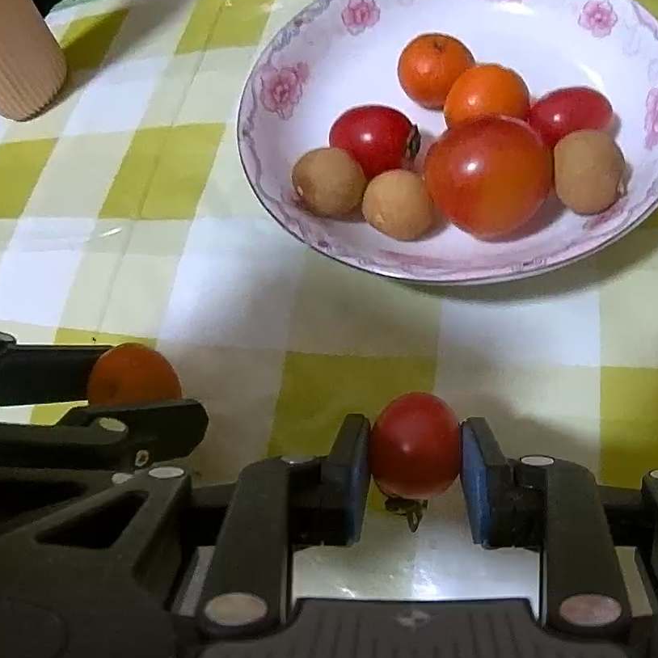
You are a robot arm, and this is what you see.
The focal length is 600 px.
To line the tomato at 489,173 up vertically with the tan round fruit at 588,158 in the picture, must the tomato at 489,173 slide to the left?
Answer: no
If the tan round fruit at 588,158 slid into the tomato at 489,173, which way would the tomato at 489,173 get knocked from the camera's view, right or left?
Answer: left
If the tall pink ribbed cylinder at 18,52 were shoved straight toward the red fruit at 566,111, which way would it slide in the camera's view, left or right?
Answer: right
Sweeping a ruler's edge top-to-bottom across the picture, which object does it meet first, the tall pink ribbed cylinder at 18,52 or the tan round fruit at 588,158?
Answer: the tall pink ribbed cylinder
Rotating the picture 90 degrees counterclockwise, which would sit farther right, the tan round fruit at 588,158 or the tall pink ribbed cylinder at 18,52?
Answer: the tan round fruit
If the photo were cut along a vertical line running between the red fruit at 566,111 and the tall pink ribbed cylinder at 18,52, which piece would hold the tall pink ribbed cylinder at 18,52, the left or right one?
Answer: left
